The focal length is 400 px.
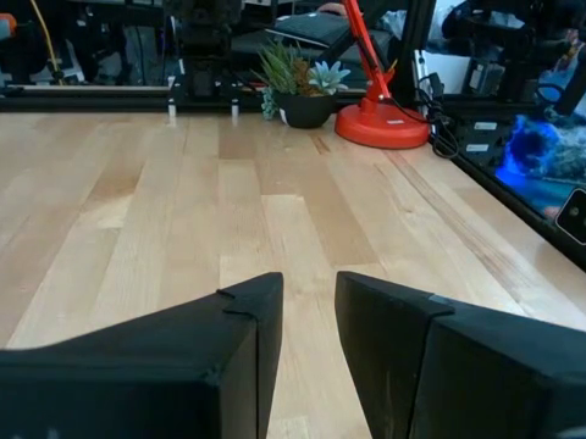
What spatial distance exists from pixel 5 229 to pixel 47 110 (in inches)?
14.63

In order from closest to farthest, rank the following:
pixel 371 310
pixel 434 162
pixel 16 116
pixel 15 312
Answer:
pixel 371 310 < pixel 15 312 < pixel 434 162 < pixel 16 116

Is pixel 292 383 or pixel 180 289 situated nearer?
pixel 292 383

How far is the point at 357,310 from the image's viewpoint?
0.090 metres

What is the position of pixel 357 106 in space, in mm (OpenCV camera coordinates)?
(101, -179, 634)

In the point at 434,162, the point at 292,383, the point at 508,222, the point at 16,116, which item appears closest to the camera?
the point at 292,383

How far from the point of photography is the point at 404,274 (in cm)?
33.0

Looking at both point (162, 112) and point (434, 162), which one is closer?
point (434, 162)

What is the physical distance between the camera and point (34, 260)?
12.37 inches

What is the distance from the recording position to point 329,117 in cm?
66.5

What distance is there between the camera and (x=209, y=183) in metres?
0.449

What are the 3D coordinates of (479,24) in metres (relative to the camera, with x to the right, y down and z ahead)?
(0.335, -0.351, 0.728)

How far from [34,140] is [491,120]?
2.450 feet

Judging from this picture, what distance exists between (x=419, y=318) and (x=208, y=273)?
0.267m

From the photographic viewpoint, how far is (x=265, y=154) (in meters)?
0.526

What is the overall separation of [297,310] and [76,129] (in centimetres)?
47.3

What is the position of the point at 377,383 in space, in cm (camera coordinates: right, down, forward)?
(1.7, 3.4, 8.2)

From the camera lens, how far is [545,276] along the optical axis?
1.116 feet

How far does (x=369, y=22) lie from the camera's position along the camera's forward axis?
65.9 cm

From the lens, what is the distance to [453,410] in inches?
2.22

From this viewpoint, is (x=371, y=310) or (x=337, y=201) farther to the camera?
(x=337, y=201)

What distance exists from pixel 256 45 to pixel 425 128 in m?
0.474

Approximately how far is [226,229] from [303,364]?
163 millimetres
